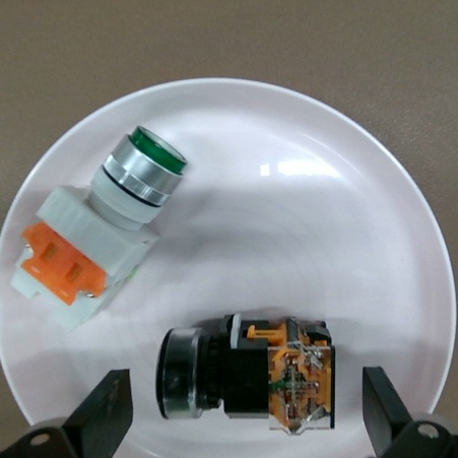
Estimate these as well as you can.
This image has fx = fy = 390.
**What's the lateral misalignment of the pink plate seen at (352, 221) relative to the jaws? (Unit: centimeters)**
right by 4.4

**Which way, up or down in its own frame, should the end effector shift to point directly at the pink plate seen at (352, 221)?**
up

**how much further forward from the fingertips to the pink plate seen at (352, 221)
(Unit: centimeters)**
0.6

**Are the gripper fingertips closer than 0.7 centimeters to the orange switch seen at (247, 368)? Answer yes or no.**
no

